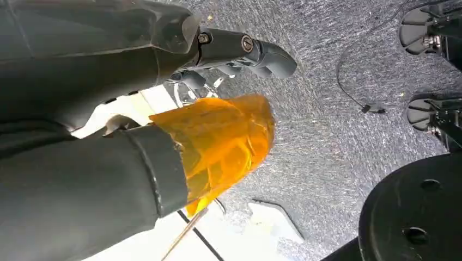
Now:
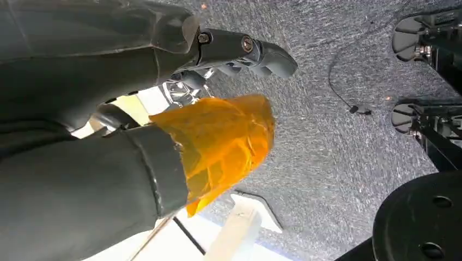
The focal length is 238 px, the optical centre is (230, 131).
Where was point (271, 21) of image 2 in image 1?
[275, 26]
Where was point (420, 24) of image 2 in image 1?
[428, 15]
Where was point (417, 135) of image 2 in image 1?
[436, 131]
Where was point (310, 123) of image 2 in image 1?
[322, 126]
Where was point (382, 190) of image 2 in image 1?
hidden
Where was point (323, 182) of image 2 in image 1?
[341, 187]
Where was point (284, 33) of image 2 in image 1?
[288, 36]
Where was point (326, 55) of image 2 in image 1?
[333, 55]
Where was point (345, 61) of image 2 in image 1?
[352, 59]
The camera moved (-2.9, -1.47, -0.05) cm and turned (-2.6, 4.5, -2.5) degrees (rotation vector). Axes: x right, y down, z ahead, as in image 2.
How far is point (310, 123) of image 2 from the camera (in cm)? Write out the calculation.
In image 1: (322, 126)
Lens distortion: small
Without the rotation = (322, 126) rotated by (2.6, -4.5, 2.5) degrees = (302, 119)
Disparity in x = 302 - 310 = -8 px, too small to triangulate
Estimated depth ≈ 89.0 cm
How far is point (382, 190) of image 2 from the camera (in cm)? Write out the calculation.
In image 1: hidden, so can't triangulate
Estimated depth ≈ 89.3 cm
